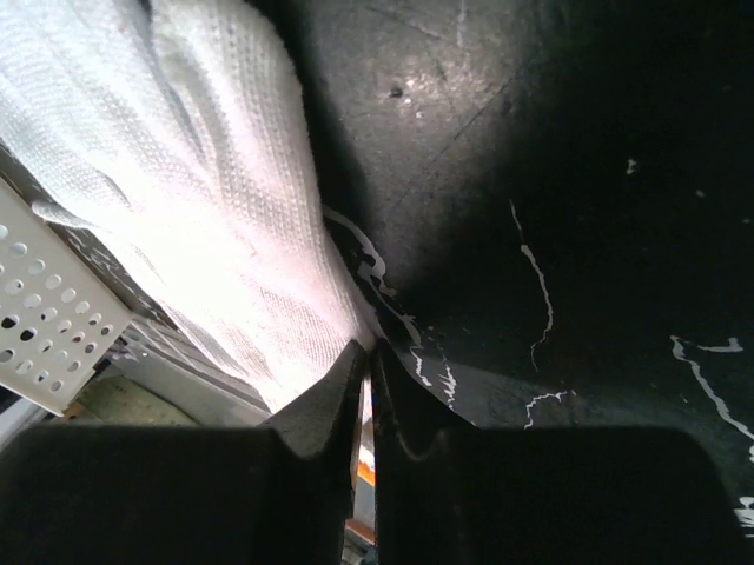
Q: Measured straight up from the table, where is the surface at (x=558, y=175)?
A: 0.0 inches
